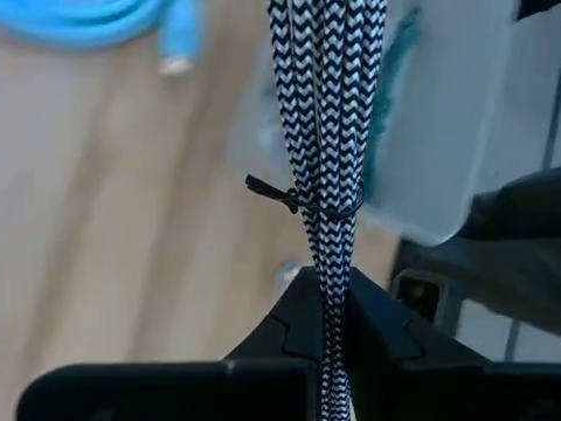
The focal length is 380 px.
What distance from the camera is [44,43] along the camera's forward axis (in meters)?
0.191

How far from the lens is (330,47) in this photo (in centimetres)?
7.2

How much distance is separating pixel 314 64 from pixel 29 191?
0.572ft

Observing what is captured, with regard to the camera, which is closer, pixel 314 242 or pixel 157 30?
pixel 314 242

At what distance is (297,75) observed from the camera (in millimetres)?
76

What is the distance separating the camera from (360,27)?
0.233ft

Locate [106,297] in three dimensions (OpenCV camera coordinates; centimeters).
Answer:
(-9.4, 4.7, 20.6)

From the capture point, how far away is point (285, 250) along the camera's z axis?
256 mm

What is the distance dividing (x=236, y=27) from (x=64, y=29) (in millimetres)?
98

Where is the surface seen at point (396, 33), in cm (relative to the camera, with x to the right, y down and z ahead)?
(8.8, -13.4, 28.3)

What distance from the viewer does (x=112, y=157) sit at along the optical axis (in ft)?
0.676

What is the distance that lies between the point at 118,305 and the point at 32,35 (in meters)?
0.140

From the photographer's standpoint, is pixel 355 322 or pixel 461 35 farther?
pixel 461 35

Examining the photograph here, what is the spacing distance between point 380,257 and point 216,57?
0.609 feet

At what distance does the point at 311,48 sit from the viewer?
0.074 meters

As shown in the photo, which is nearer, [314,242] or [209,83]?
[314,242]

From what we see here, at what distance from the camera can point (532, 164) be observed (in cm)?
175.1

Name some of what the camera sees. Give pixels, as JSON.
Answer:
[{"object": "thin black tie", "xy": [297, 202]}]
